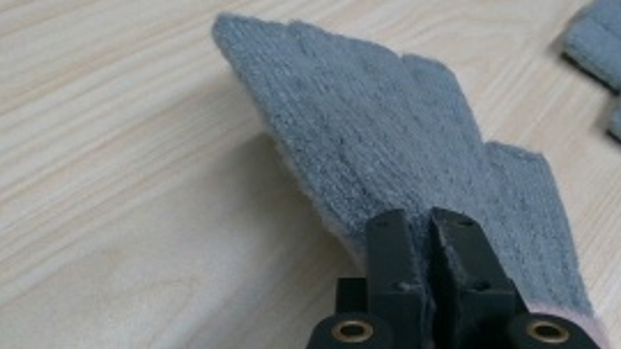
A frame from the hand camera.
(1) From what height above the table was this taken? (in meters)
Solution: 0.137 m
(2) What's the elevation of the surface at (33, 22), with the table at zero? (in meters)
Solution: 0.000 m
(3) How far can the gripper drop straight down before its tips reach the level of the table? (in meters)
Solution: 0.040 m
